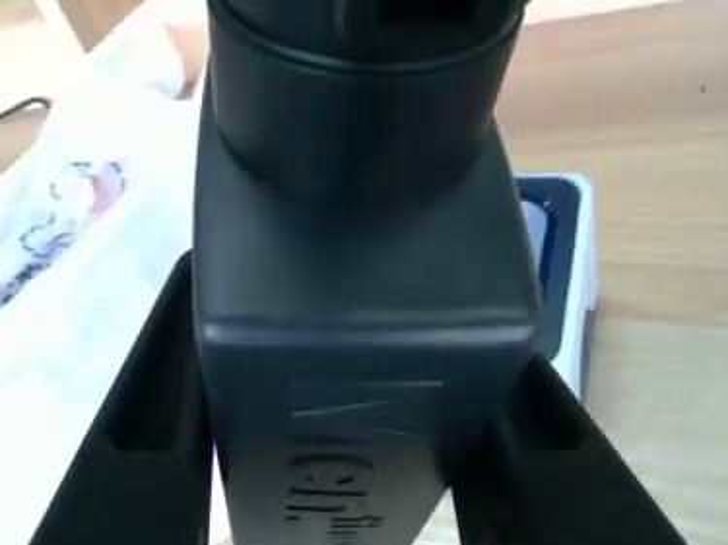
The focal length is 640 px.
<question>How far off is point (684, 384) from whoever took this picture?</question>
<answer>That's 27.3 cm.</answer>
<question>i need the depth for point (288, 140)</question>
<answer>It's about 6.7 cm away.</answer>
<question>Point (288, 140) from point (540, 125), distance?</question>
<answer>That's roughly 38.6 cm.</answer>
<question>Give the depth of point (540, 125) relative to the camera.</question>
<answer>42.6 cm or so.</answer>
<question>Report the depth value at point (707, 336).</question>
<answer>Around 28.7 cm.</answer>
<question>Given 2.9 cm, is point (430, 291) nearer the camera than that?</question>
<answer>no</answer>
